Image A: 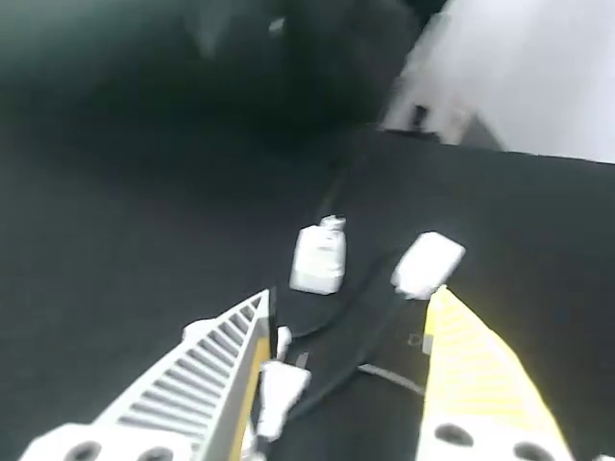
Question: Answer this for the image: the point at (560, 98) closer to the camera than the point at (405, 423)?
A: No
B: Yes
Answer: A

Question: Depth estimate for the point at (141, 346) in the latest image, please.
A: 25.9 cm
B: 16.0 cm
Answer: A

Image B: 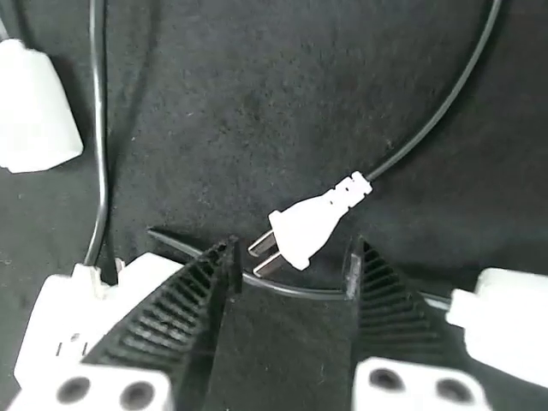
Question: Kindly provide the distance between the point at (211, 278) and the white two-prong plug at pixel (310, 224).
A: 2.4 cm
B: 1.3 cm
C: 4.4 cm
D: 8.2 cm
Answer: C

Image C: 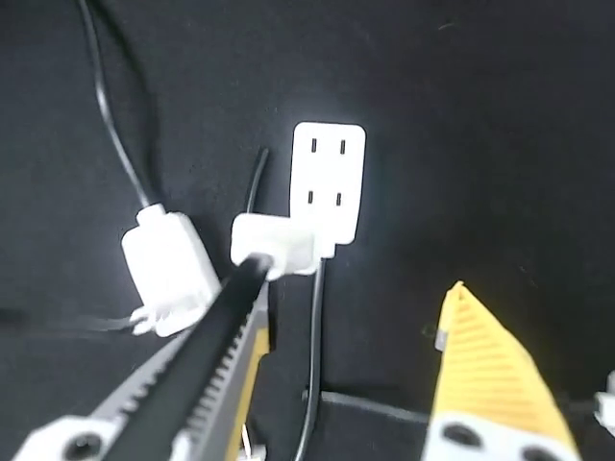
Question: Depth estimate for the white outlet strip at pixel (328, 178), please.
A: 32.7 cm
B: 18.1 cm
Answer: B

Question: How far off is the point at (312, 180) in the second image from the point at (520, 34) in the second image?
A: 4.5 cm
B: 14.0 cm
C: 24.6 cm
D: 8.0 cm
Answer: D

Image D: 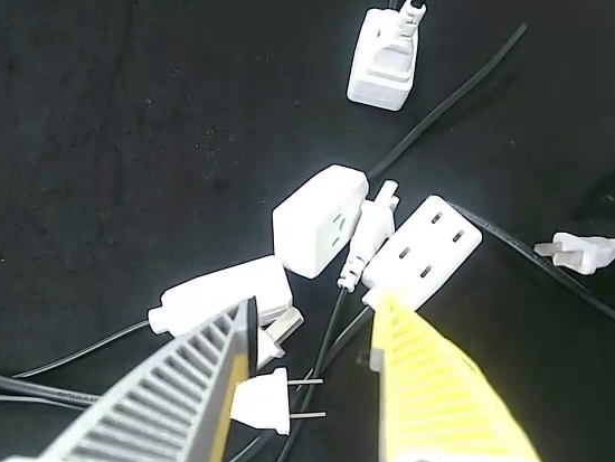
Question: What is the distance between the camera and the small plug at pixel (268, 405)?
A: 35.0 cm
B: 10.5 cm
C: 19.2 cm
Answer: C

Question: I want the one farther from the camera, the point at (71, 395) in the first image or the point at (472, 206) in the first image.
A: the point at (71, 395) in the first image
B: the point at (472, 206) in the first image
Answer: B

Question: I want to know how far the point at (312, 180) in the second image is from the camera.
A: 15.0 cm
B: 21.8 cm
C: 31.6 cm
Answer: A

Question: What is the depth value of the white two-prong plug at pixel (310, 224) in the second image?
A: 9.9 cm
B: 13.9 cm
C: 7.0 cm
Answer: B

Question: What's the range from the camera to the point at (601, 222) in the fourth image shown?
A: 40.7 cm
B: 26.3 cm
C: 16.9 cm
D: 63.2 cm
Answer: B

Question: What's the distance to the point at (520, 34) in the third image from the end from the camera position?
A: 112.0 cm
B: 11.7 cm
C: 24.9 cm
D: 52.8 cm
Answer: B

